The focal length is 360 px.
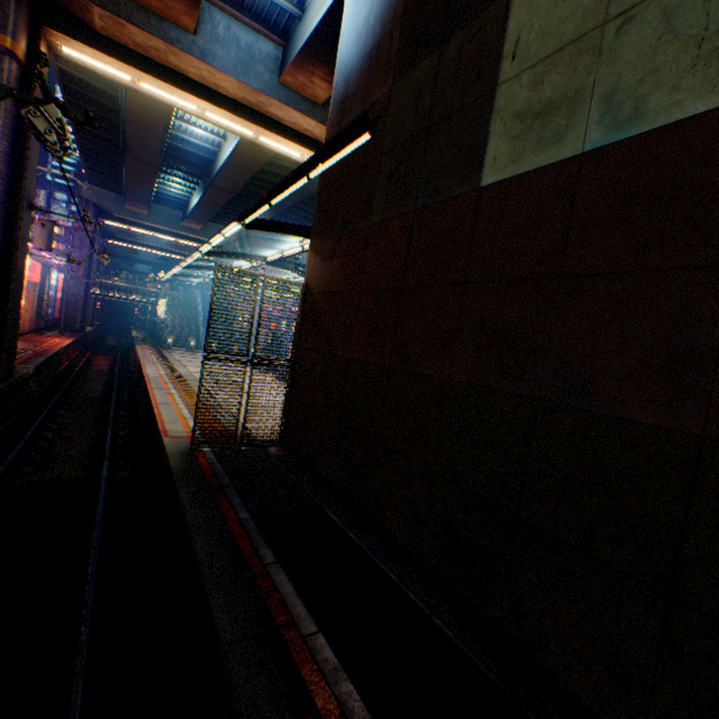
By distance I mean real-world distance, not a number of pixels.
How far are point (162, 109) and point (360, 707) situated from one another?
24.8 metres

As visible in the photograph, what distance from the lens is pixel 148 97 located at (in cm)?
1648

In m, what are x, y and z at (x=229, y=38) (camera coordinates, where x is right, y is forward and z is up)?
(-5.10, 14.12, 12.60)

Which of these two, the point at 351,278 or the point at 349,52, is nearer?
the point at 351,278

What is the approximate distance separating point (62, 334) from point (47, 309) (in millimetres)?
3783

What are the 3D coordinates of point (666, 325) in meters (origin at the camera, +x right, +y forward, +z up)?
(2.97, 3.47, 0.33)

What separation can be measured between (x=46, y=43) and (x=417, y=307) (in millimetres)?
17075

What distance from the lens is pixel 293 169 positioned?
2653 cm

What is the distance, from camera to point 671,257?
138 inches

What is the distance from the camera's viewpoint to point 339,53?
34.0ft

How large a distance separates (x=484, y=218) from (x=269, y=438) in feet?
28.6

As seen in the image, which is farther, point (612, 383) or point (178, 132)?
point (178, 132)

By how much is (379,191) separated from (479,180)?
2865 mm

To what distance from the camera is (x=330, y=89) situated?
50.3 feet

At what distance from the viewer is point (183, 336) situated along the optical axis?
40.8 metres

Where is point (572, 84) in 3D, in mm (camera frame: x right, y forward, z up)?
(2667, 4504, 3441)

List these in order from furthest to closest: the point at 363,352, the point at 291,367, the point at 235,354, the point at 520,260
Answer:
the point at 291,367, the point at 235,354, the point at 363,352, the point at 520,260

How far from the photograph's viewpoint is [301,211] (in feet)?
118

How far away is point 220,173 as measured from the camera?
25.8 meters

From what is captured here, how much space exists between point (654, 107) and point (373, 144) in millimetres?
5815

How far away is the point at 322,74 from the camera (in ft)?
47.7

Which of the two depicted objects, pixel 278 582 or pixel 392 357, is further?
pixel 392 357

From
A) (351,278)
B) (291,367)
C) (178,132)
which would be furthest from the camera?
(178,132)
